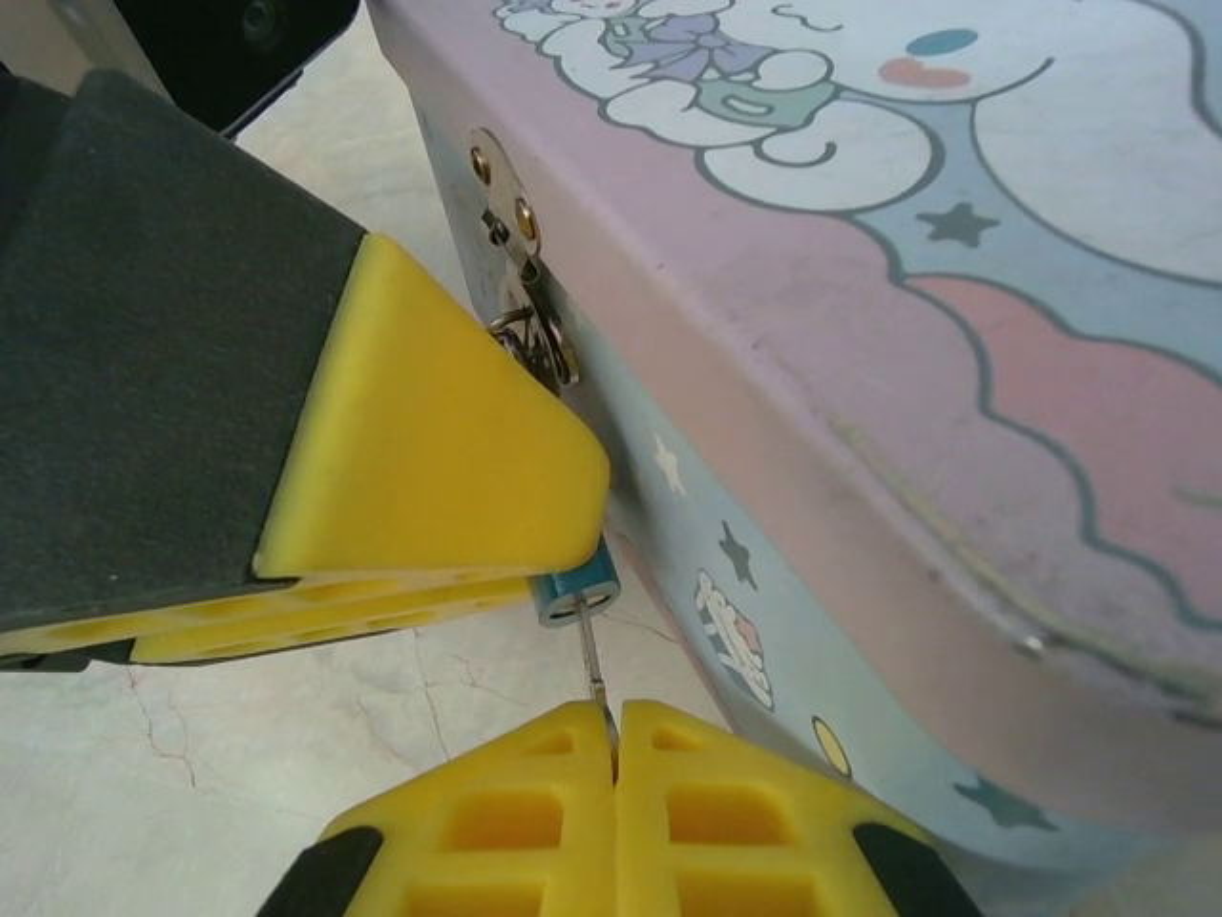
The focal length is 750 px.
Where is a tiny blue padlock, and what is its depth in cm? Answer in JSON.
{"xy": [592, 583], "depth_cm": 8.9}
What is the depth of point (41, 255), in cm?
6.5
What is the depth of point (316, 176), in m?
0.37
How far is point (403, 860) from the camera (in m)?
0.06
